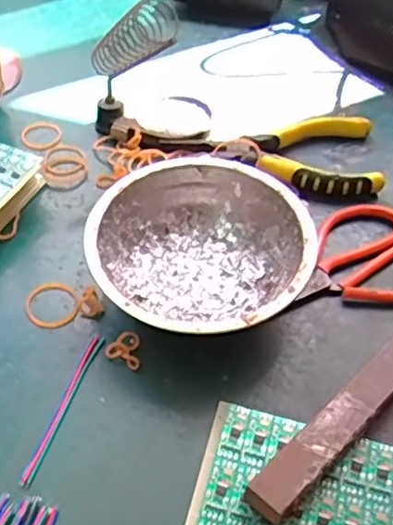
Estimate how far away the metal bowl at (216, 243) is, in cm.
37.0
